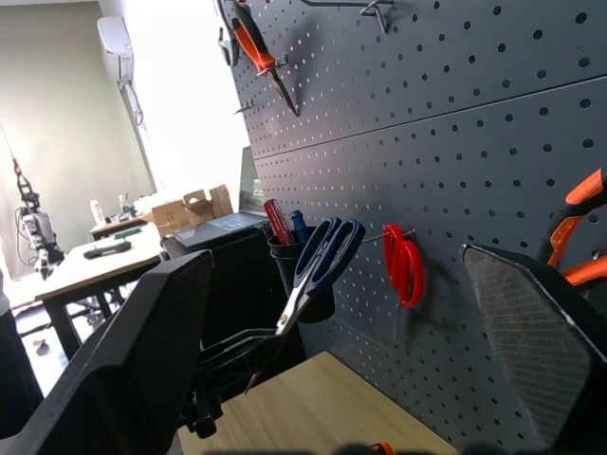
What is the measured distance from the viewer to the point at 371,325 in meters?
0.558

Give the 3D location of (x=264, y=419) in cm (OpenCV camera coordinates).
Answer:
(-5.7, 30.4, 58.9)

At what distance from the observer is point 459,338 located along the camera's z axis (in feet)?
1.275

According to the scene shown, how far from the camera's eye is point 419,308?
43.3cm

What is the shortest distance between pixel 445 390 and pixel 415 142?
0.963 ft

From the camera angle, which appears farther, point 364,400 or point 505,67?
point 364,400

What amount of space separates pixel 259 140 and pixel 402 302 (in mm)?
442

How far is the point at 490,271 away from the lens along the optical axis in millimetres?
93

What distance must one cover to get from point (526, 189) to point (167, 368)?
0.906ft

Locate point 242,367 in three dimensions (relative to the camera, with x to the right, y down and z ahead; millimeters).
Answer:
(-47, 112, 301)

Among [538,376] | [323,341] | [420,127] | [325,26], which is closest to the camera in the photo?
[538,376]

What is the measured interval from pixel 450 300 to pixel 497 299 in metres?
0.316

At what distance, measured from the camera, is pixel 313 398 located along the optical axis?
1.999 feet

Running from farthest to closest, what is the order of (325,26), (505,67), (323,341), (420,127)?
(323,341)
(325,26)
(420,127)
(505,67)

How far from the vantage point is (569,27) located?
0.215 m

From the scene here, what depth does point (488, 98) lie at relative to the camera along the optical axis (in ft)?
0.890

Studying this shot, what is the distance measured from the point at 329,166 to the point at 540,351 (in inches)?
18.03

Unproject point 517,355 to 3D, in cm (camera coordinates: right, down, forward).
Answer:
(4.8, 2.8, 8.2)

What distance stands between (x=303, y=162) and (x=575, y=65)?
0.406 meters

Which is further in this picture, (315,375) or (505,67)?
(315,375)

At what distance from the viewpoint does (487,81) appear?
0.880ft

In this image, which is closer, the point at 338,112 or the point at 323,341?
the point at 338,112

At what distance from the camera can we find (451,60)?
28.9cm
